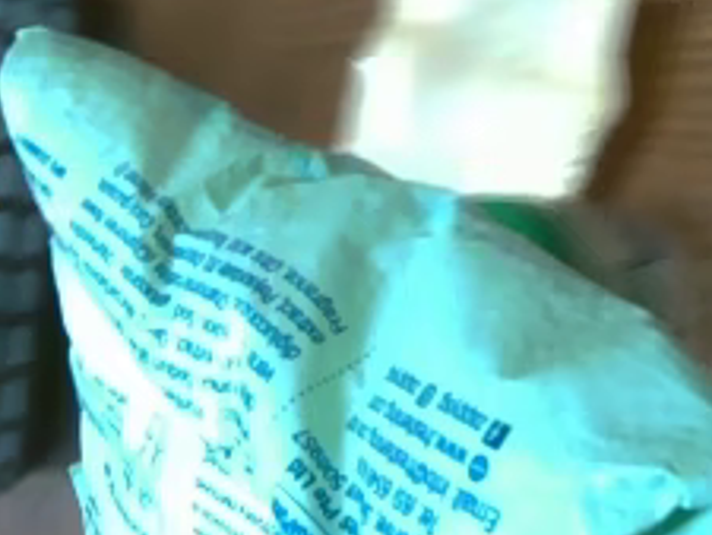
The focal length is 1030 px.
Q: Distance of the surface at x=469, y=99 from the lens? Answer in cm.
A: approximately 38.2 cm
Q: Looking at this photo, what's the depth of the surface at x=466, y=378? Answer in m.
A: approximately 0.079 m
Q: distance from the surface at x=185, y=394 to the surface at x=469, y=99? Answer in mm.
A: approximately 297 mm
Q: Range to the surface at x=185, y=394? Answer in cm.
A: approximately 10.2 cm
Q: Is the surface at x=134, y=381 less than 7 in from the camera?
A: yes
